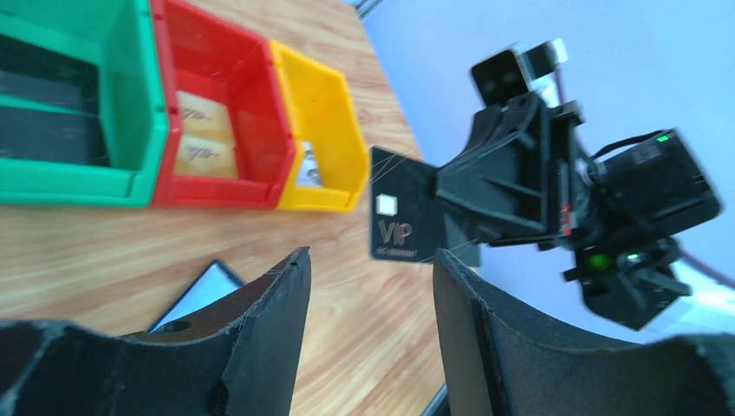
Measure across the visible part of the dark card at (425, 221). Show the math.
True size ≈ 5.1 cm
Edge pixels: (425, 164), (425, 262)
Size in pixels = 262 - 164 = 98 px
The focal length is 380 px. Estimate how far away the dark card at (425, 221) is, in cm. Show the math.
Depth = focal length · true size / size in pixels = 380 · 5.1 / 98 = 19.8 cm
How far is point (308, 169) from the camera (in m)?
0.48
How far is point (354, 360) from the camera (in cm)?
42.2
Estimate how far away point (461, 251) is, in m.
0.21
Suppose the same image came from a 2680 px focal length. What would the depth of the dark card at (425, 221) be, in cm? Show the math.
Depth = focal length · true size / size in pixels = 2680 · 5.1 / 98 = 139.5 cm
